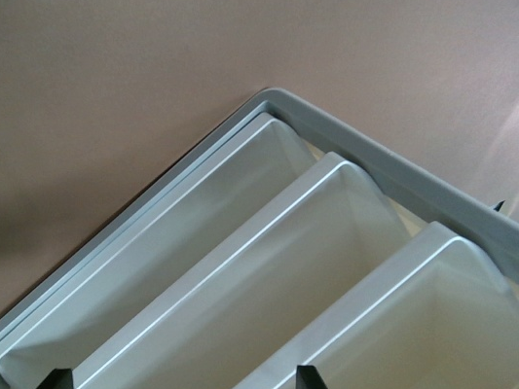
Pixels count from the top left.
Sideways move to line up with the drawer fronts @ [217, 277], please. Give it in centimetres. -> 1.4 centimetres right
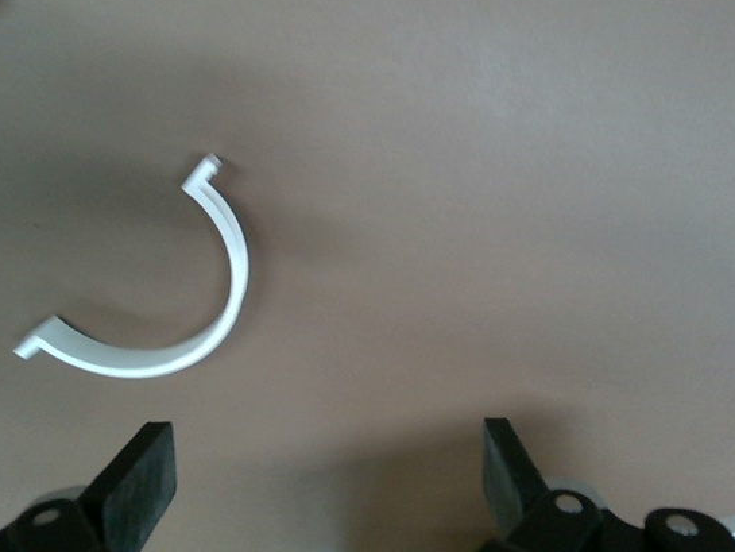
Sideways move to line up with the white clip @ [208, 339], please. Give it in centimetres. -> 10.2 centimetres left
